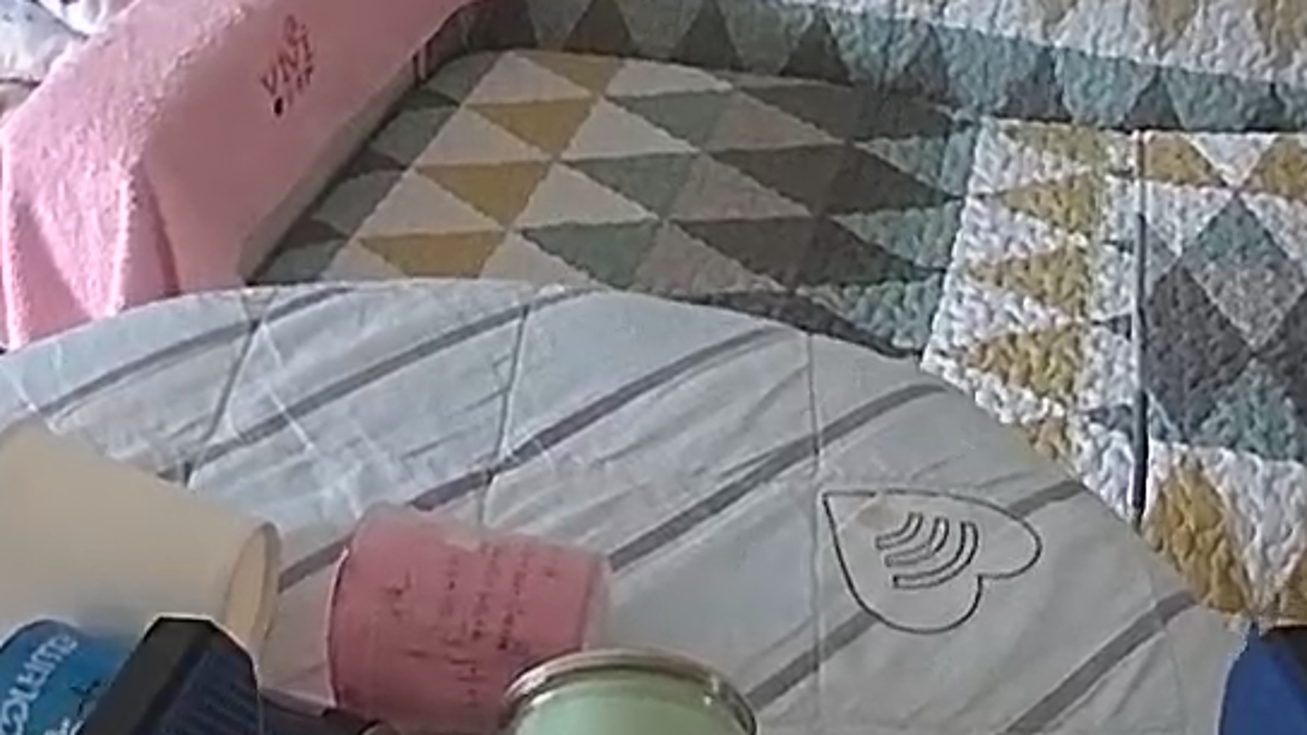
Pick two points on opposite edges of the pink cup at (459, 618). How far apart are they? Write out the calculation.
Actual span ≈ 5.5 cm
Edge pixels: (434, 727), (479, 533)
Apparent span = sqrt((479 - 434)^2 + (727 - 533)^2) = 199 px
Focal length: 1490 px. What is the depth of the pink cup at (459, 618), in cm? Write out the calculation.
Depth = focal length * actual span / apparent span = 1490 * 5.5 / 199 = 41.2 cm
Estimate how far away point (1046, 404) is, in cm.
100.8
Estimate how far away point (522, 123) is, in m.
1.31
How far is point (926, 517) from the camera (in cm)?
47.5
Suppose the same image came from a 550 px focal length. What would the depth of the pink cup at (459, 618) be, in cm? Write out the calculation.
Depth = focal length * actual span / apparent span = 550 * 5.5 / 199 = 15.2 cm
